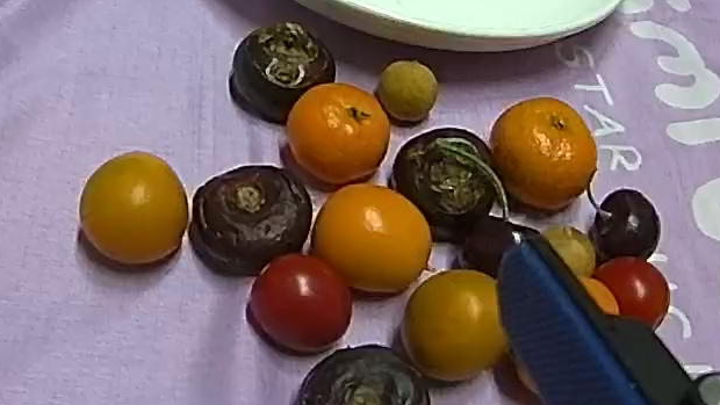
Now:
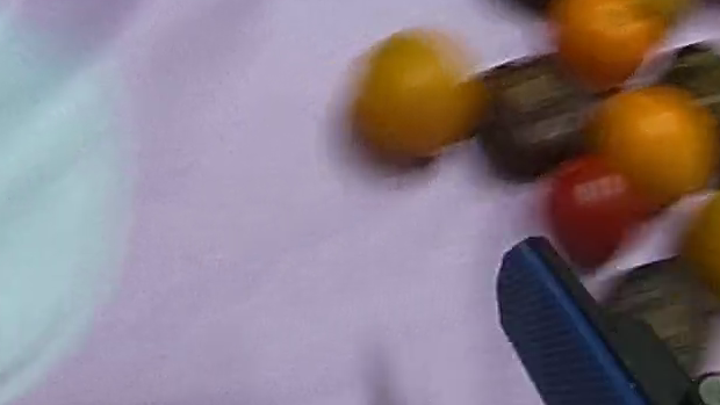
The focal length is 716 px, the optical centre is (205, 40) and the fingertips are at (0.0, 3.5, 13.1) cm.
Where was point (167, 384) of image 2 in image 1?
out of view
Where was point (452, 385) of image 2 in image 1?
out of view
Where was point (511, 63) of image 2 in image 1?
[236, 171]
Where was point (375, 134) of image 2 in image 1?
[103, 245]
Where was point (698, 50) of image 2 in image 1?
[438, 136]
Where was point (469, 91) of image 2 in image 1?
[190, 202]
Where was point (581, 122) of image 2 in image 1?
[302, 220]
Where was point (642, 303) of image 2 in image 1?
[340, 386]
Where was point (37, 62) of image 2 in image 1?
out of view
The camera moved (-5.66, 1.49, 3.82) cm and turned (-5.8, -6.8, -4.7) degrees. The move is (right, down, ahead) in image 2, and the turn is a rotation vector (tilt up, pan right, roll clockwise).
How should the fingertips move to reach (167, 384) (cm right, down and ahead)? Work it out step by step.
In image 1: out of view, so can't triangulate
Estimated depth ≈ 14.8 cm
Right of the camera ≈ -0.9 cm
Down from the camera ≈ 7.8 cm
From the fingertips = (right, down, depth) - fingertips = (-0.9, 7.8, 14.8) - (0.0, 3.5, 13.1) = (-0.9, 4.3, 1.7) cm
Between the fingers? no
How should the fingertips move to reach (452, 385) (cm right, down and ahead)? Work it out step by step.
In image 1: out of view, so can't triangulate
Estimated depth ≈ 14.7 cm
Right of the camera ≈ 5.8 cm
Down from the camera ≈ 8.1 cm
From the fingertips = (right, down, depth) - fingertips = (5.8, 8.1, 14.7) - (0.0, 3.5, 13.1) = (5.8, 4.6, 1.6) cm
Between the fingers? no
